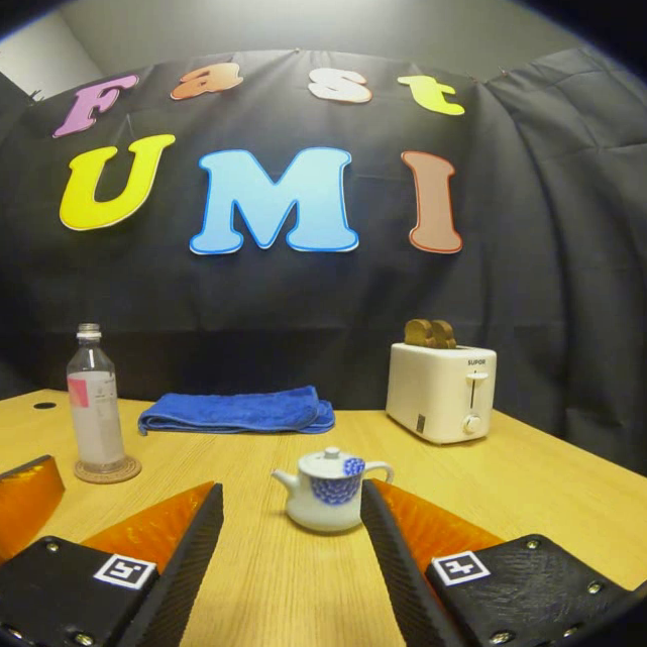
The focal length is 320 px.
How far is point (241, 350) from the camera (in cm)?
66.3
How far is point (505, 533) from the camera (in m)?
0.207
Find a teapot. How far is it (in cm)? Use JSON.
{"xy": [328, 492], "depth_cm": 24.4}
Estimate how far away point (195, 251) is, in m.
0.631
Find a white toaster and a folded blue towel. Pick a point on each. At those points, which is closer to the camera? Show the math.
White toaster: at (441, 391), depth ≈ 44.3 cm
Folded blue towel: at (238, 411), depth ≈ 56.0 cm
Comparison: 44.3 < 56.0
Answer: white toaster
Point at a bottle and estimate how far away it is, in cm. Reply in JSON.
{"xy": [95, 411], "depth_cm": 30.4}
